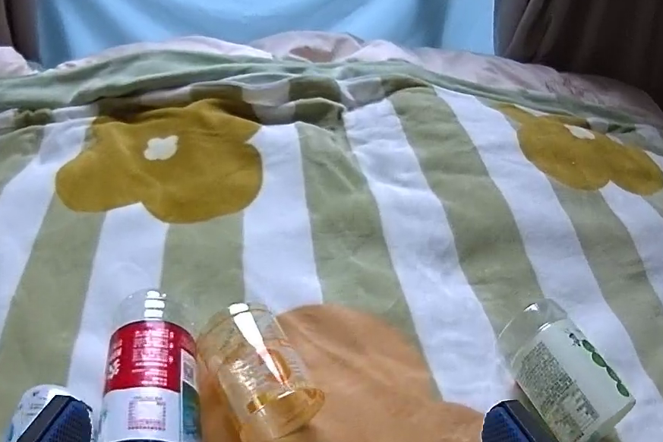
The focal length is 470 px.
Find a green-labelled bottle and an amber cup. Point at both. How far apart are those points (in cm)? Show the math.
Green-labelled bottle: pixel (566, 378), depth ≈ 26.3 cm
Amber cup: pixel (261, 374), depth ≈ 28.5 cm
Offset in the image plane ≈ 20.0 cm
Depth offset = 28.5 − 26.3 = 2.2 cm
Straight-line distance = √(offset in the image plane² + depth offset²) = √(20.0² + 2.2²) = 20.1 cm
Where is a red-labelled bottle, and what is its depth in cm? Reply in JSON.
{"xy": [151, 397], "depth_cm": 25.4}
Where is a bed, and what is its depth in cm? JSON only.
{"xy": [365, 230], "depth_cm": 44.4}
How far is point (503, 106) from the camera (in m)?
0.581
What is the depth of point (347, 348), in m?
0.352
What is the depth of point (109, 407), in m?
0.252
